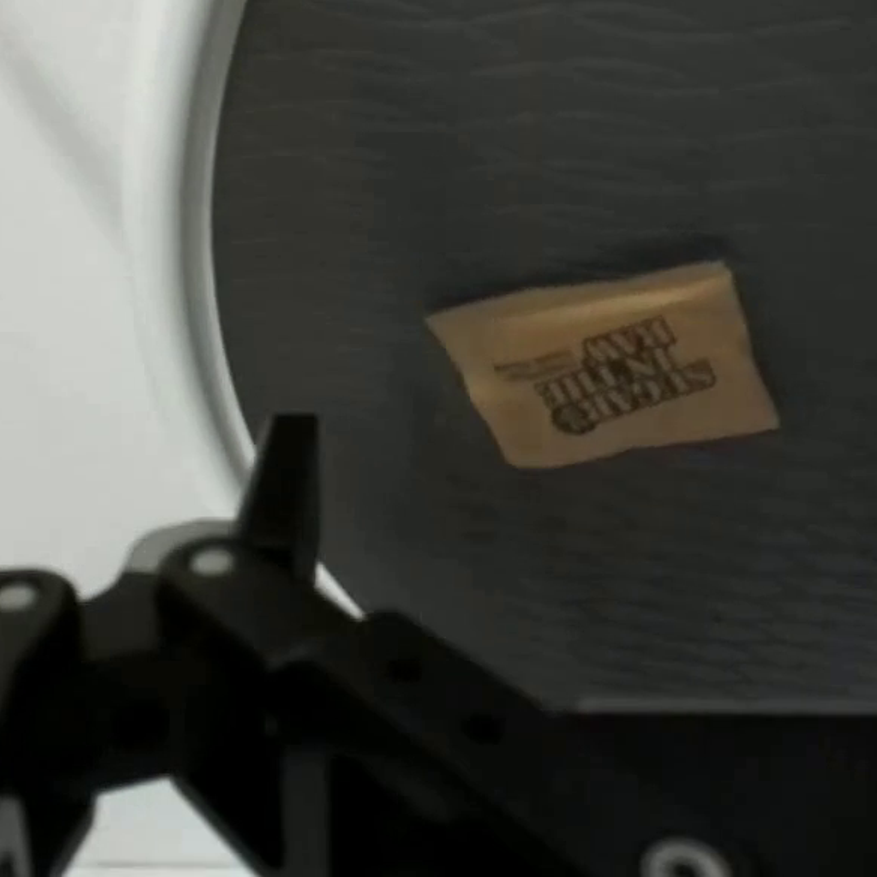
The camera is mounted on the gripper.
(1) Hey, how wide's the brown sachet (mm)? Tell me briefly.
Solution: Maybe 61 millimetres.
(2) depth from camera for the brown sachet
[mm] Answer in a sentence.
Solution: That's 232 millimetres.
